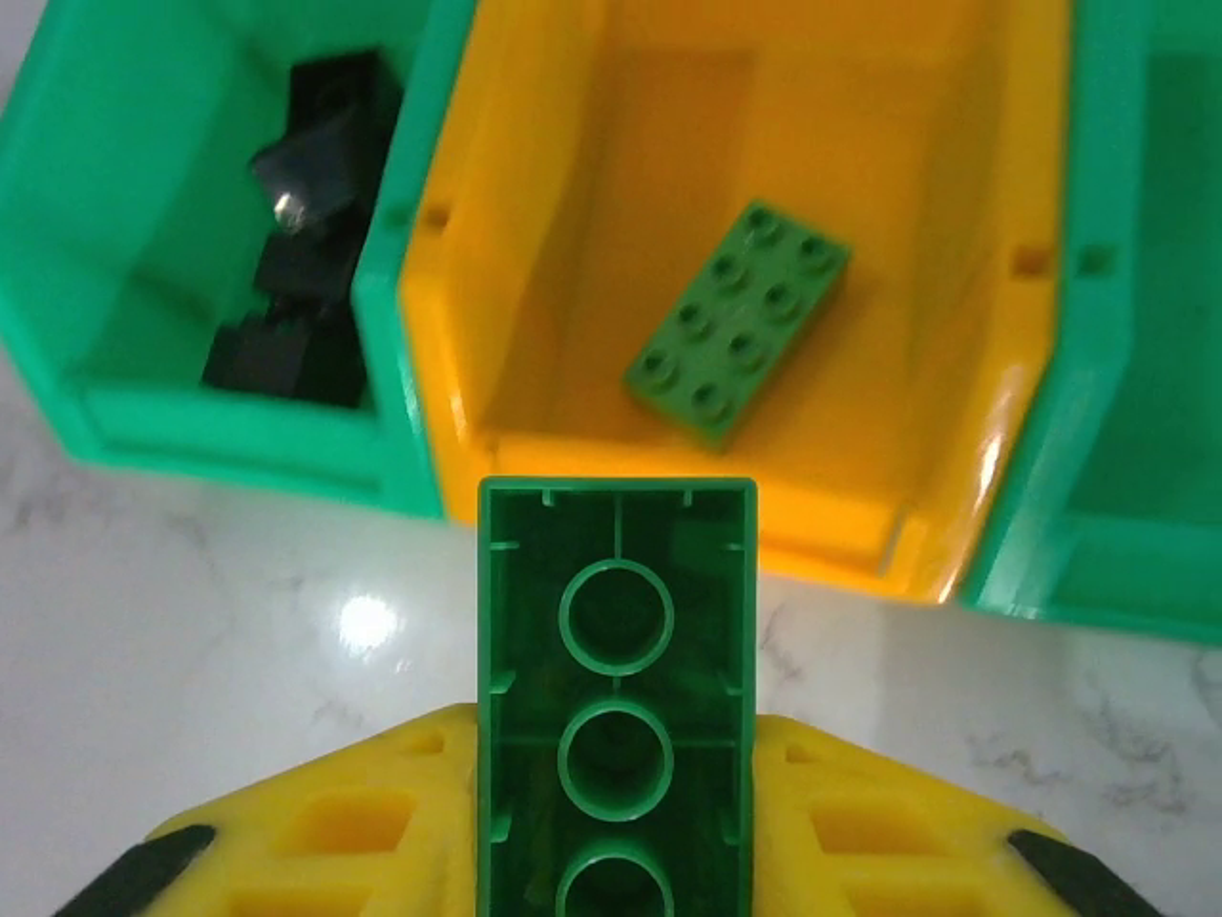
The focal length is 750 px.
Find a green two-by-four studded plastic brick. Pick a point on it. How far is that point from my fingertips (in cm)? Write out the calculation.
Where the fingertips would meet: at (615, 754), depth ≈ 9.3 cm
Green two-by-four studded plastic brick: at (617, 583), depth ≈ 8.7 cm
Forward = object depth − fingertip depth = 8.7 − 9.3 = -0.6 cm
Right of the fingertips ≈ 0.0 cm
Down from the fingertips ≈ -2.2 cm
Straight-line distance = √(forward² + right² + down²) = √((-0.6)² + 0.0² + (-2.2)²) = 2.3 cm
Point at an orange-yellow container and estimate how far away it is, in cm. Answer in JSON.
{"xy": [613, 132], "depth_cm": 23.9}
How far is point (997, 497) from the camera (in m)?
0.144
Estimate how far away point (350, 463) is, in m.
0.189
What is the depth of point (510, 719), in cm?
8.6
